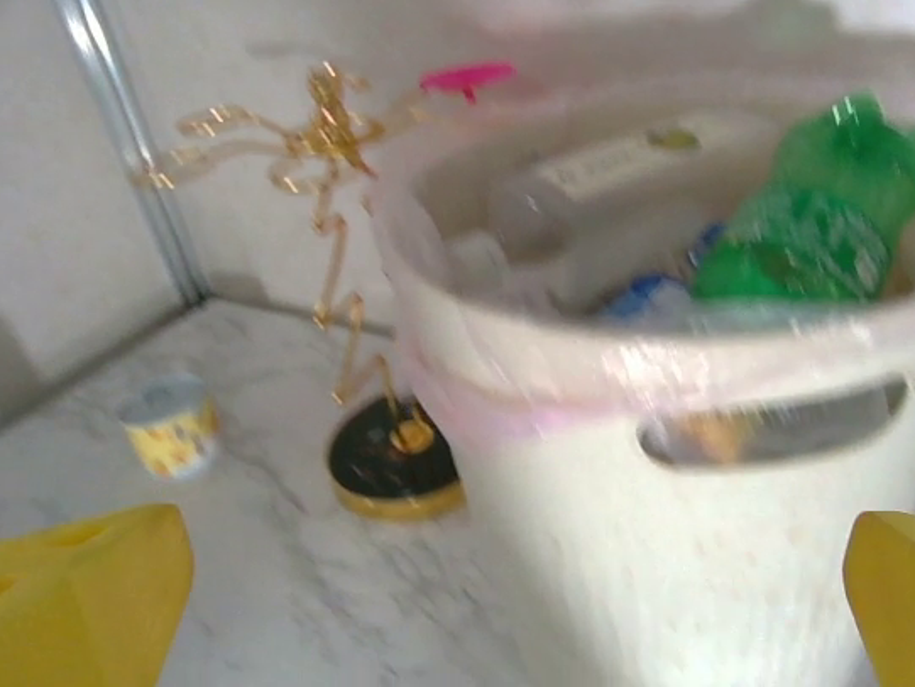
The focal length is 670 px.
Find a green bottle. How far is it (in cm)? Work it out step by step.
Position in the image: (816, 234)
Edge pixels: (767, 186), (890, 262)
Size in pixels = √((890 - 767)² + (262 - 186)²) = 145 px
Real size ≈ 5.1 cm
Depth = focal length × real size / size in pixels = 670 × 5.1 / 145 = 23.6 cm
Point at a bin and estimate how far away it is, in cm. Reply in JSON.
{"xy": [646, 572], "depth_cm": 24.7}
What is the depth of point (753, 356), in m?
0.183
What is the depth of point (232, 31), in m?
0.677
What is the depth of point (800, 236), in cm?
22.6
